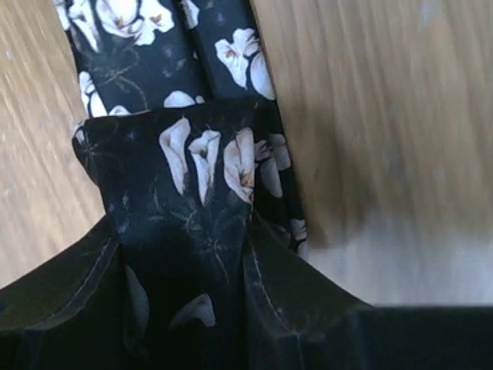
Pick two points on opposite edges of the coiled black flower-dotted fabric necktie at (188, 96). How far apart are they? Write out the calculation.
Physical span ~ 5.0 cm
Edges: (86, 121), (269, 77)
Span in pixels = sqrt((269 - 86)**2 + (121 - 77)**2) = 188 px
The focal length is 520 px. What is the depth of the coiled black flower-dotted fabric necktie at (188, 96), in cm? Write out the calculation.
Distance = focal length * physical span / span in pixels = 520 * 5.0 / 188 = 13.8 cm
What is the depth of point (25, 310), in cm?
7.2
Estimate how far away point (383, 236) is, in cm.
14.4
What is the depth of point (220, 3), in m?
0.138
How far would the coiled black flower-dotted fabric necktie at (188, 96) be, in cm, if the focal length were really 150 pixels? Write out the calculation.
Distance = focal length * physical span / span in pixels = 150 * 5.0 / 188 = 4.0 cm
